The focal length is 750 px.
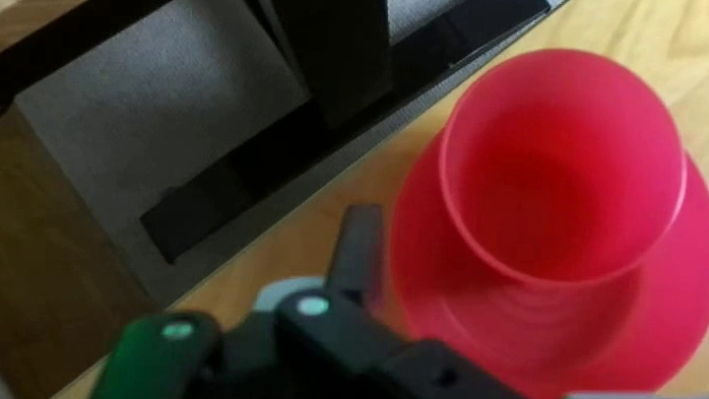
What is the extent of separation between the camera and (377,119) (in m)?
1.022

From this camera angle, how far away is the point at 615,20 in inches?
12.59

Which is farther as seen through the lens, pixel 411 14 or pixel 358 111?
pixel 411 14

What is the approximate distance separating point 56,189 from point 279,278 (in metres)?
0.929

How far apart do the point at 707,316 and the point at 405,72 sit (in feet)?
2.709

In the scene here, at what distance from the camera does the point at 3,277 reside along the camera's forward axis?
1.138 m

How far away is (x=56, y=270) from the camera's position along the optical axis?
3.713 feet

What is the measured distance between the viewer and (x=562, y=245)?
29.7 cm

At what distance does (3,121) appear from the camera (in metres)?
1.175

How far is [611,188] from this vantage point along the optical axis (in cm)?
27.6

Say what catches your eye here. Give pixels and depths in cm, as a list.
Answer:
- pink cup (563, 163): 29.5 cm

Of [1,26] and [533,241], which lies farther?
[1,26]

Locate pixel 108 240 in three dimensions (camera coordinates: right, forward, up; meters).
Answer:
(-0.351, 1.131, -0.057)

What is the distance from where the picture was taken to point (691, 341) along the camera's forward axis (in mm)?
253

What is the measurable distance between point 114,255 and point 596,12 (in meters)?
0.937

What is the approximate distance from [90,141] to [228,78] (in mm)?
220

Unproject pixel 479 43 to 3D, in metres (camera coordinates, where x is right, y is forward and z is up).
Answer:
(0.183, 1.059, 0.228)
